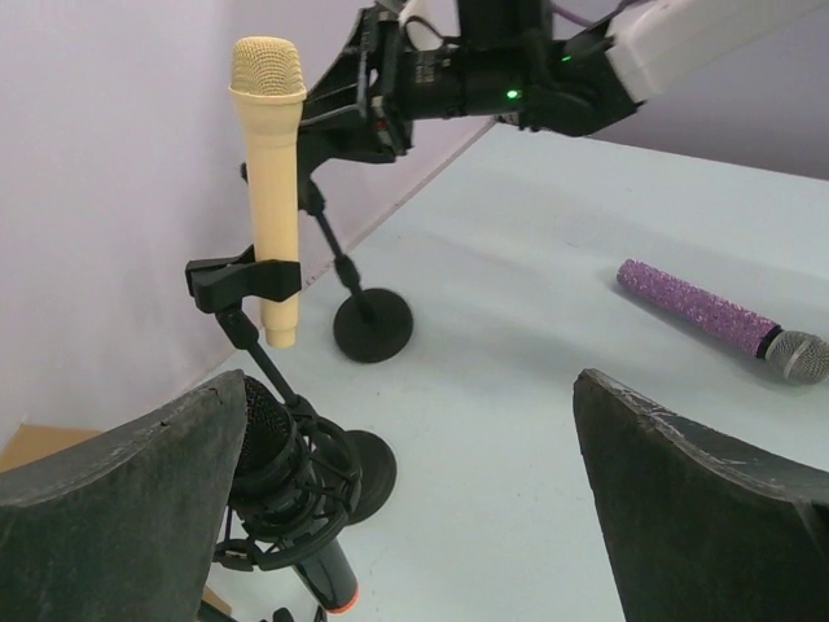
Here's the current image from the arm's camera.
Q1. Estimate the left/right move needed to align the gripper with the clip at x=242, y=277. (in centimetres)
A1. Left 12.5 cm.

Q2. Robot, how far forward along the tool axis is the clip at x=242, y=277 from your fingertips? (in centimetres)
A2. 20.4 cm.

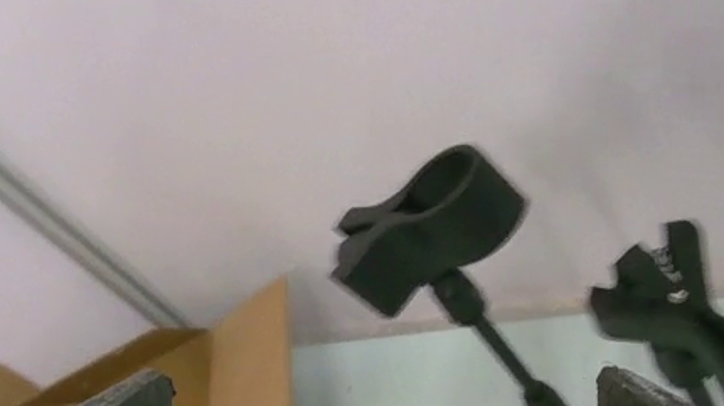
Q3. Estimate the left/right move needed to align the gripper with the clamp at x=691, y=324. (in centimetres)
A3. Right 10.7 cm.

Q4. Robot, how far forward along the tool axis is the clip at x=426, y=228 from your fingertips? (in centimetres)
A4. 16.1 cm.

